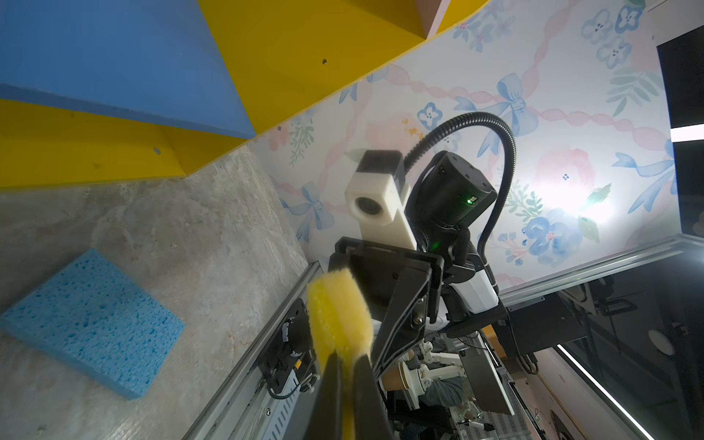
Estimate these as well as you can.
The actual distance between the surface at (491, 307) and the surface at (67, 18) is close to 58.3 cm.
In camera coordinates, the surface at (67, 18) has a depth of 15.6 cm.
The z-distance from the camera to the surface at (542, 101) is 60.2 cm.
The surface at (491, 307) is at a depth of 44.2 cm.
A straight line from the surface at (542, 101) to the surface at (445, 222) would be 59.0 cm long.
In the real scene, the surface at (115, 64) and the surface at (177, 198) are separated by 22.0 cm, point to point.
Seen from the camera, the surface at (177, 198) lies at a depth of 36.6 cm.
